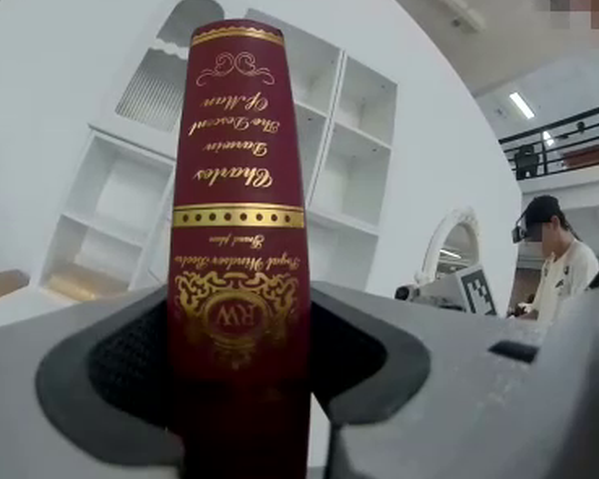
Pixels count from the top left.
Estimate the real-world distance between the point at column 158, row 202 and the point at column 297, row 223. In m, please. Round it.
Around 0.85 m, point to point.
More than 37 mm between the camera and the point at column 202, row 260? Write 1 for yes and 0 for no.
1
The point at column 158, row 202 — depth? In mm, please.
Approximately 779 mm.
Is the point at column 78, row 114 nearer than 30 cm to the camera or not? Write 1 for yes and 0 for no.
0
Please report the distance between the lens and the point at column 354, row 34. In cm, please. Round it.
Close to 108 cm.
